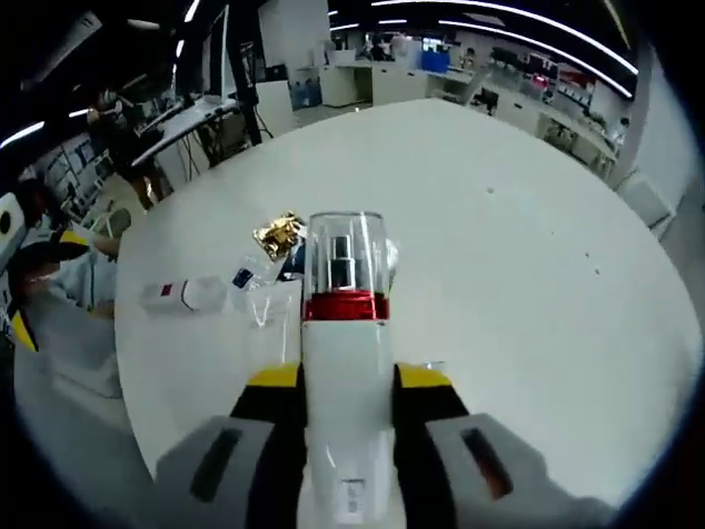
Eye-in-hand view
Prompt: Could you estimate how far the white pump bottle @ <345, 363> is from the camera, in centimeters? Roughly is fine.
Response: 9

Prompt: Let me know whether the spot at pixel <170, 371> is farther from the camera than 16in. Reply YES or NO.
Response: NO

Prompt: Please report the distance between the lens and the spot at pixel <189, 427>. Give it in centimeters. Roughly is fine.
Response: 14

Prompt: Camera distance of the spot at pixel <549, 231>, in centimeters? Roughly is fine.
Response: 26

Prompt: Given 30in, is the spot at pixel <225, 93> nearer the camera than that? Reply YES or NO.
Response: YES

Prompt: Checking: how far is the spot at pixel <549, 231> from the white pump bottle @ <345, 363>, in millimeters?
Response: 359

